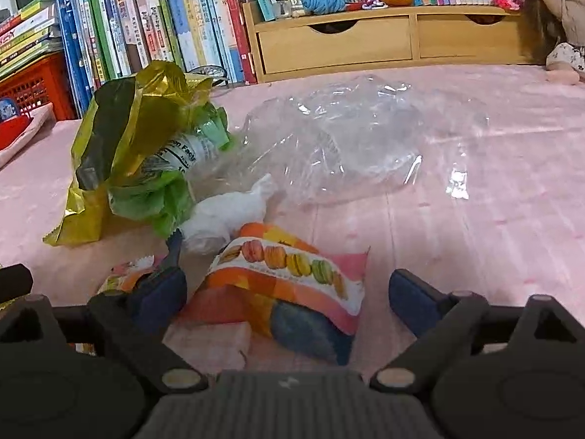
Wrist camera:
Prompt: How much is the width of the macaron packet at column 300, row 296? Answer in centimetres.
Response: 4.4cm

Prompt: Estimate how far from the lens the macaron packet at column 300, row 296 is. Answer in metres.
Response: 0.136m

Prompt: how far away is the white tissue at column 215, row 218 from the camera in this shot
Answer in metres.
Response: 0.192m

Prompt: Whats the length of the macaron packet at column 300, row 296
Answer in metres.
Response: 0.065m

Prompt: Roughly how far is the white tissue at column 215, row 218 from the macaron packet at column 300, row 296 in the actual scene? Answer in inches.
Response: 3.0in

